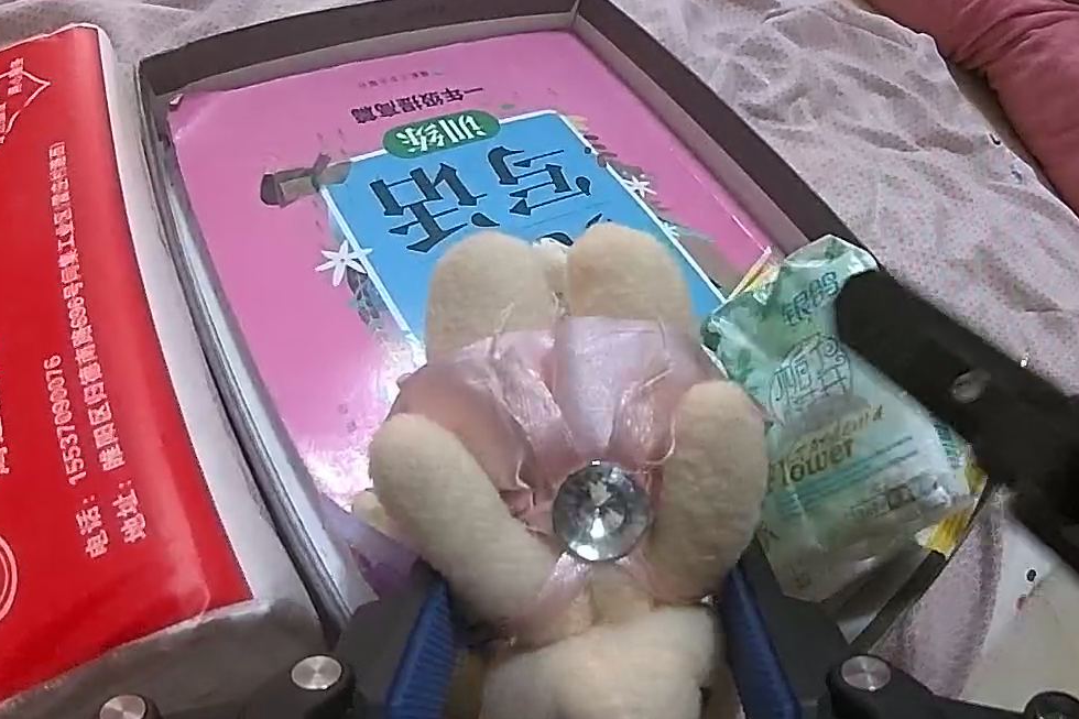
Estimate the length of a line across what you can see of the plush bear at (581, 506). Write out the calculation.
Physical size ≈ 5.6 cm
Edge pixels: (438, 571), (763, 425)
Apparent size = √((763 - 438)² + (571 - 425)²) = 356 px
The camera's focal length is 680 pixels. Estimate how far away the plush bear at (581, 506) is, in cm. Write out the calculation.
Distance from the camera = focal length · physical size / apparent size = 680 · 5.6 / 356 = 10.7 cm
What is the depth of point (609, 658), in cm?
9.6
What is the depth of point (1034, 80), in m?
0.417
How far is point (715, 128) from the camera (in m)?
0.291
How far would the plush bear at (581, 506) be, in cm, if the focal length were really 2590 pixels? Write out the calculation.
Distance from the camera = focal length · physical size / apparent size = 2590 · 5.6 / 356 = 40.7 cm
